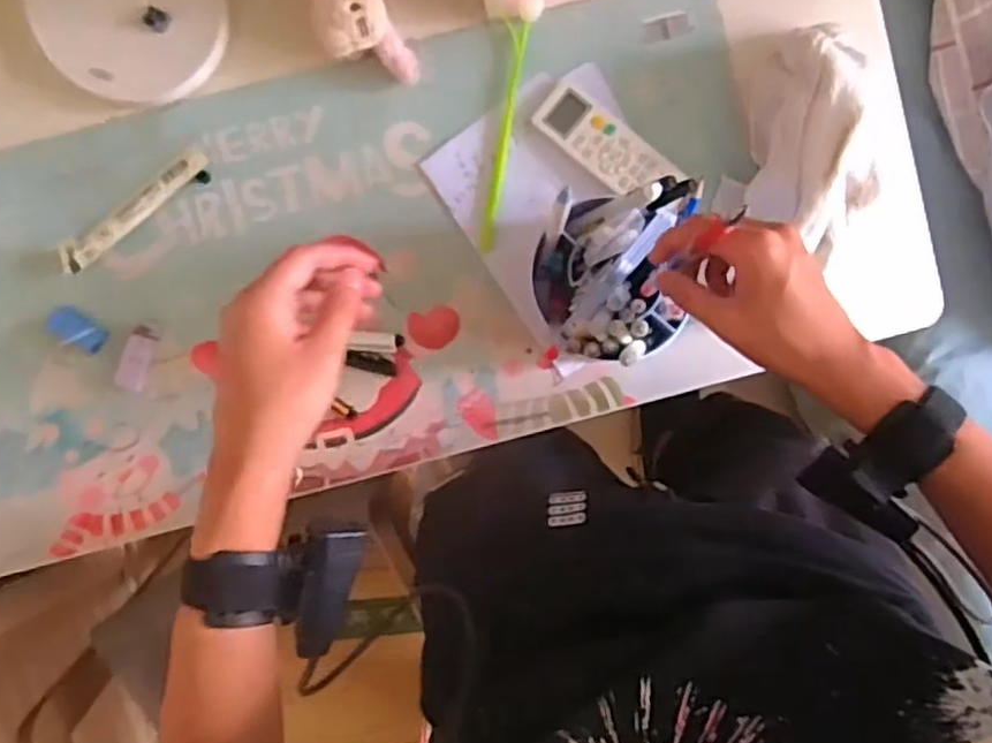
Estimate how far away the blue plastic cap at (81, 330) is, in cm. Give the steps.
Edge pixels: (49, 314), (103, 347)
Actual span ≈ 5.1 cm
Span in the image = √((103 − 49)² + (347 − 314)²) = 63 px
Focal length ≈ 800 px
Depth = focal length × actual span ÷ span in the image = 800 × 5.1 ÷ 63 = 64.8 cm
